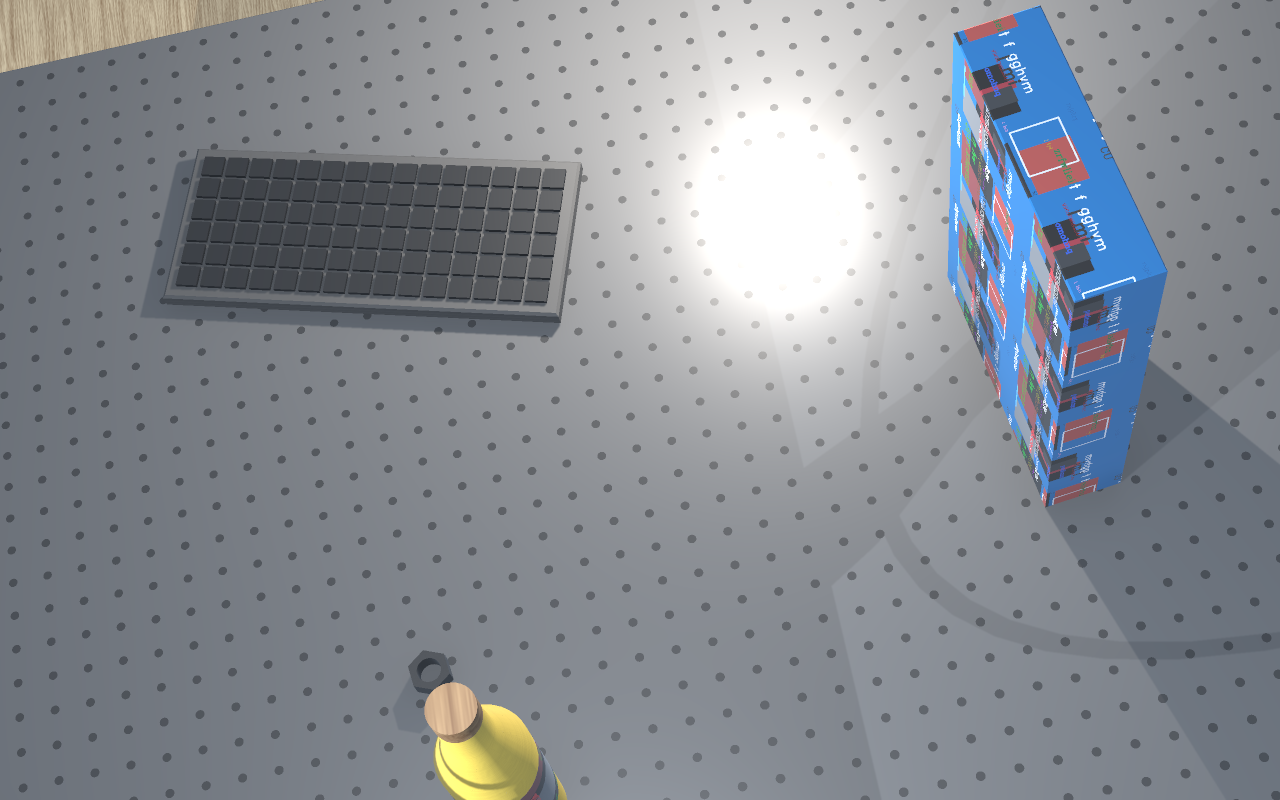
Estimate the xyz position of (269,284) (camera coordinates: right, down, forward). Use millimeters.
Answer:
(-274, -85, 1532)

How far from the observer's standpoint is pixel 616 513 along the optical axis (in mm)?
1439

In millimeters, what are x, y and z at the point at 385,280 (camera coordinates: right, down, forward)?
(-187, -88, 1521)

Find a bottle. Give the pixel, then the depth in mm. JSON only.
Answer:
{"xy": [486, 750], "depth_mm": 1189}

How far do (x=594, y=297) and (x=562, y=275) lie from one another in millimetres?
28

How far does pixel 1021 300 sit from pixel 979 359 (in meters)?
0.193

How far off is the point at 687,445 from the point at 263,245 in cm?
36.1

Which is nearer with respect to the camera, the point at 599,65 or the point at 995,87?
the point at 995,87

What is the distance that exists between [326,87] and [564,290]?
10.78 inches

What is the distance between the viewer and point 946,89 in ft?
5.089

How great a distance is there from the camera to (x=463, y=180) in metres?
1.550

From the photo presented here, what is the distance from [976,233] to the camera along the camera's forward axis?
4.376ft

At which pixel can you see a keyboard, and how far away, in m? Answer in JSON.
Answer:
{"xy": [376, 235], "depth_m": 1.539}

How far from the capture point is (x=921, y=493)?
141.8 cm

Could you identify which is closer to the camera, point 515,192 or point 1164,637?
point 1164,637

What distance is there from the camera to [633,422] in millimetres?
1467

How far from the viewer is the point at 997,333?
1.371 metres

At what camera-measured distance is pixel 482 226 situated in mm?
1534
